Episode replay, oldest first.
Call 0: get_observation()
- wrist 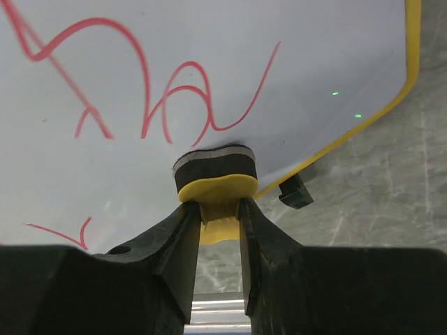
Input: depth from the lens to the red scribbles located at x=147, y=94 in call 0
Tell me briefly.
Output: It's roughly 9.5 cm from the lens.
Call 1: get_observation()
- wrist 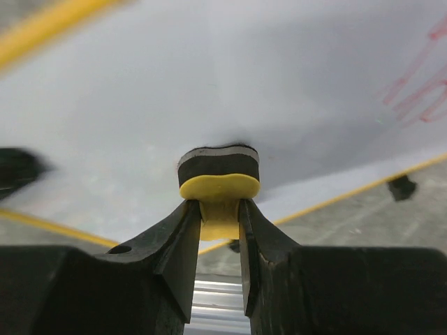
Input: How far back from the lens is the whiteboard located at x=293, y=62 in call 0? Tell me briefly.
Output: Close to 10.2 cm.
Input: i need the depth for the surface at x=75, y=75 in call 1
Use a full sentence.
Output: The camera is 8.2 cm from the surface at x=75, y=75 in call 1.
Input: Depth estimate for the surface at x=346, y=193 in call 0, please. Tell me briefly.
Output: I'd say 20.3 cm.
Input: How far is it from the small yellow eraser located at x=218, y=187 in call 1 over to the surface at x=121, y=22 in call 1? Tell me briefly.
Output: 7.2 cm
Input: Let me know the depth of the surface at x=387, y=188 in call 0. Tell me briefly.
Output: Its depth is about 19.5 cm.
